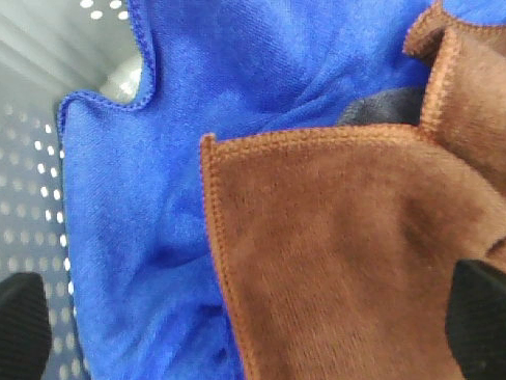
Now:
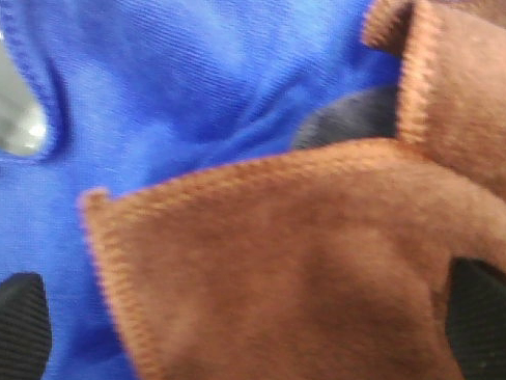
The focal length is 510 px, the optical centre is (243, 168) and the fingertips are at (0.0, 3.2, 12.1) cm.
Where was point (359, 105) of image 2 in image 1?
[393, 99]
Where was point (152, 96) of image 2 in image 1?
[230, 71]
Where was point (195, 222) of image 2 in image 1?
[269, 166]
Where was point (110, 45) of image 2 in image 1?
[204, 26]
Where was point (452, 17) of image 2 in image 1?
[469, 45]
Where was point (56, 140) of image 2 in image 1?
[151, 95]
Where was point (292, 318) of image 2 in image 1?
[324, 247]
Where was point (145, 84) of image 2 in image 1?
[225, 61]
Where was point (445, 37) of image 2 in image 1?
[461, 60]
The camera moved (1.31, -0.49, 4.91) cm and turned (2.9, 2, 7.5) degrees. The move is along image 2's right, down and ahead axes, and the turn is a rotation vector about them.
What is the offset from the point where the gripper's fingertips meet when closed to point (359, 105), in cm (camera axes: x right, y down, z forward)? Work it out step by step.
Same point in image 1: (393, 99)
Lens distortion: small
Without the rotation = (393, 99) rotated by (-2.9, -2, -7.5) degrees = (365, 108)
Disparity in x = 365 - 359 = 6 px, too small to triangulate
Depth ≈ 15.6 cm
Right of the camera = (x - centre x) * depth / focal length = (359 - 243) * 15.6 / 510 = 3.5 cm
Down from the camera = (y - centre y) * depth / focal length = (105 - 168) * 15.6 / 510 = -1.9 cm
Offset = (right, down, depth) - fingertips = (3.5, -1.9, 15.6) - (0.0, 3.2, 12.1) = (3.5, -5.1, 3.5) cm
Between the fingers? no
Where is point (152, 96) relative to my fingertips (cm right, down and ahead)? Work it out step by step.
Same point in image 1: (230, 71)
Lens distortion: small
Without the rotation = (230, 71) rotated by (-2.9, -2, -7.5) degrees = (202, 101)
Disparity in x = 202 - 152 = 50 px
Pixels from centre = 202 - 243 = -41 px
Depth = (focal length * move right - pixels from centre * move ahead) / disparity = (510 * 1.31 - (-41) * 4.91) / 50 = (668.1 - (-201.31)) / 50 = 869.41 / 50 = 17.4 cm
Right of the camera = (x - centre x) * depth / focal length = (152 - 243) * 17.4 / 510 = -3.1 cm
Down from the camera = (y - centre y) * depth / focal length = (96 - 168) * 17.4 / 510 = -2.5 cm
Offset = (right, down, depth) - fingertips = (-3.1, -2.5, 17.4) - (0.0, 3.2, 12.1) = (-3.1, -5.7, 5.3) cm
Between the fingers? no
